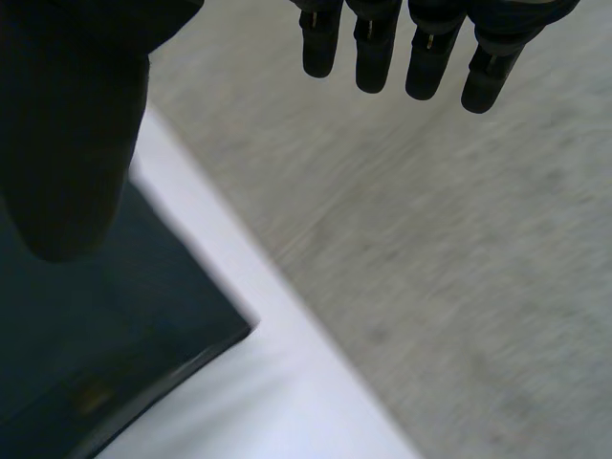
<question>How far off is the spot at pixel (220, 217) from whoever took this picture (m)?</question>
<answer>approximately 0.667 m</answer>
<question>What's the distance to the spot at pixel (550, 352) from the camera position (m)?</question>
<answer>approximately 0.487 m</answer>
<question>what's the real distance the spot at pixel (356, 443) to the spot at pixel (220, 217)
In m, please.</question>
<answer>approximately 0.409 m</answer>
<question>Determine whether the spot at pixel (265, 26) is positioned farther from the camera than the spot at pixel (520, 437).</question>
<answer>yes</answer>
